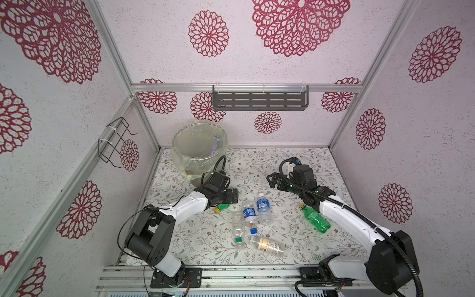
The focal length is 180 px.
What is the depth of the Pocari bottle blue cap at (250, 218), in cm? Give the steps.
Edge pixels: (248, 201), (251, 235)
True span ≈ 17.1 cm
Apparent span = √((251 - 248)² + (235 - 201)²) = 34 px
Distance from the camera = focal length × true span / apparent span = 180 × 17.1 / 34 = 90.5 cm
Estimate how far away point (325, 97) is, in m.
1.014
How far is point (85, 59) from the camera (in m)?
0.681
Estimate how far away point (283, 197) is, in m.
0.999
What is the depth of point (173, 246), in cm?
83.7
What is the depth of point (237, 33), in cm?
78.4
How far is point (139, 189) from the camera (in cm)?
108.7
